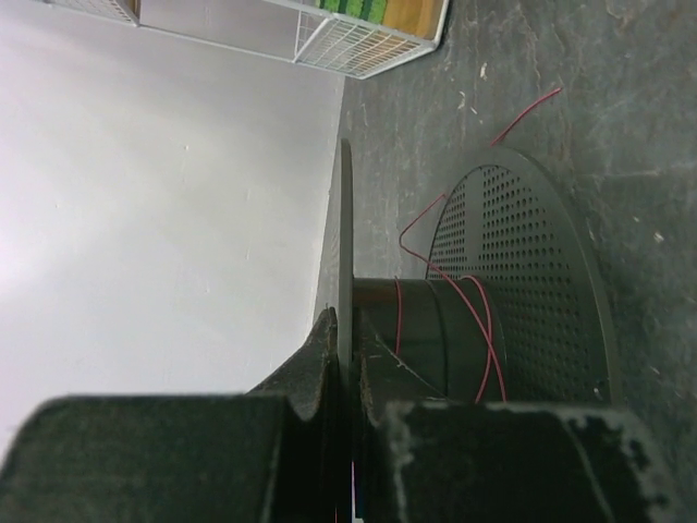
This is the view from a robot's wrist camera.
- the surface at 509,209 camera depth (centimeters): 16.8
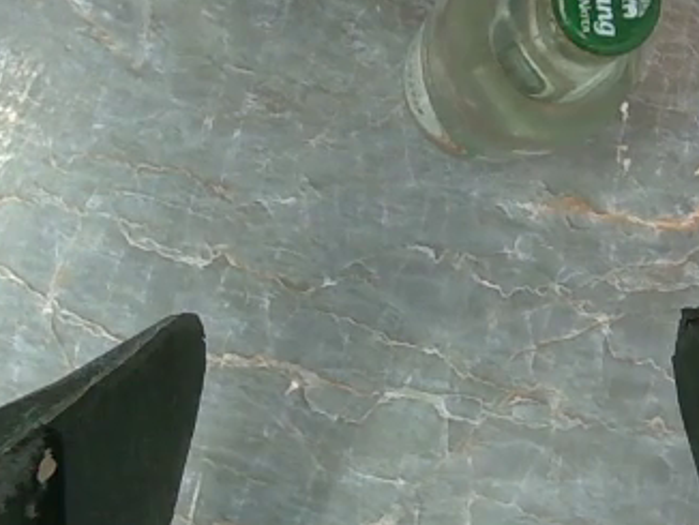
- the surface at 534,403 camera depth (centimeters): 36.6
